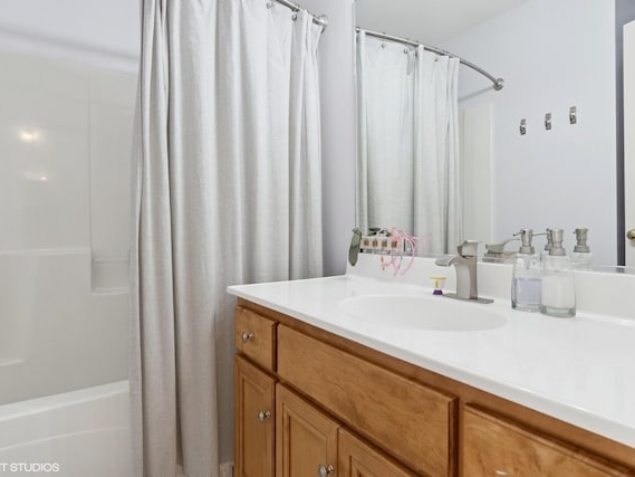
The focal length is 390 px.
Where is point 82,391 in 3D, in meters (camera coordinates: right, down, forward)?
(-0.81, 0.53, 1.36)

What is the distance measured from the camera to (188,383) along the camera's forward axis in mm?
1348

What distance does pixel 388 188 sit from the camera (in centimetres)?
154

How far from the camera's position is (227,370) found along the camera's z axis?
1.43 m

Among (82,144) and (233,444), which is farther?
(82,144)

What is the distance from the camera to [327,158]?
1758 millimetres

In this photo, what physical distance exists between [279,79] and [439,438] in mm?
1372

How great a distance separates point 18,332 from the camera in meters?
1.83

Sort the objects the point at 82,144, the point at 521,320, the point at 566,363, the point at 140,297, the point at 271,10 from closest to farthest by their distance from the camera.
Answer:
the point at 566,363 → the point at 521,320 → the point at 140,297 → the point at 271,10 → the point at 82,144

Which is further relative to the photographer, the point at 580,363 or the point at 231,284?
the point at 231,284

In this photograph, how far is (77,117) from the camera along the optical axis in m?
1.91

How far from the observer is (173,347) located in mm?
1319

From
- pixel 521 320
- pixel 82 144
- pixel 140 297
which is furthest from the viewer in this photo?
pixel 82 144

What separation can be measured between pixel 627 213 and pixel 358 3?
4.24 ft

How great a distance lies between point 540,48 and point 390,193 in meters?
0.67

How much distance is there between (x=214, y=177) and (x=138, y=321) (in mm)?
542

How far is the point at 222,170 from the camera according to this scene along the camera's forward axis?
142 centimetres

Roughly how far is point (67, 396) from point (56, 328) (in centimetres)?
73

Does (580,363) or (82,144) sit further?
(82,144)

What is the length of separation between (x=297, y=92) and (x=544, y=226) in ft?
3.41

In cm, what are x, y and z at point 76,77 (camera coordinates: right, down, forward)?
(-115, -77, 189)

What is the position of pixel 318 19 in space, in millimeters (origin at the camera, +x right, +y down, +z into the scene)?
(6, -941, 1679)

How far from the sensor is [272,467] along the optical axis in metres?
1.09
